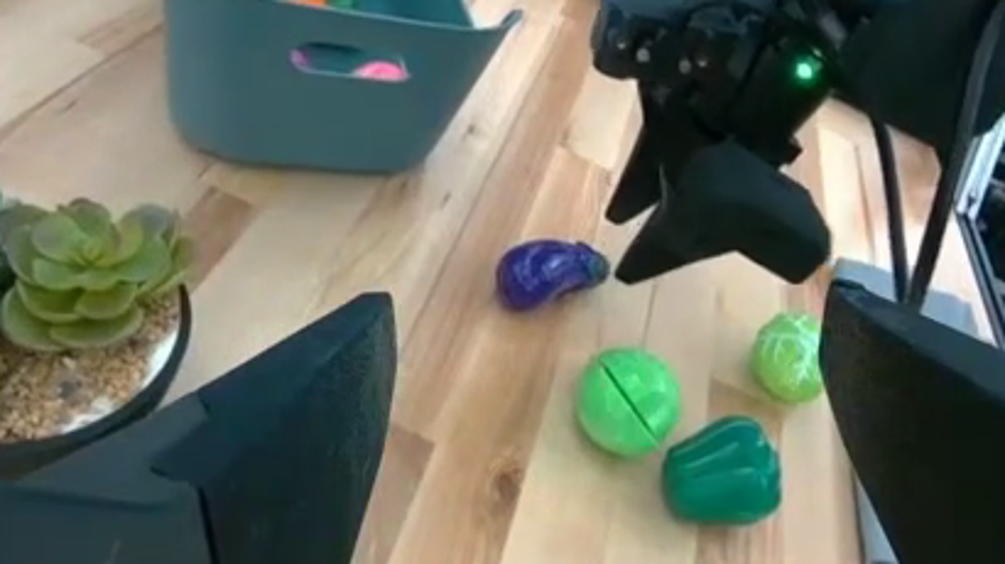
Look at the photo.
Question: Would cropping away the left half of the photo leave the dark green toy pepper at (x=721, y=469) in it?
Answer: Yes

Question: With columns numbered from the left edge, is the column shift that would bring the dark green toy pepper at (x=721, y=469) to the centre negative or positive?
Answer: Negative

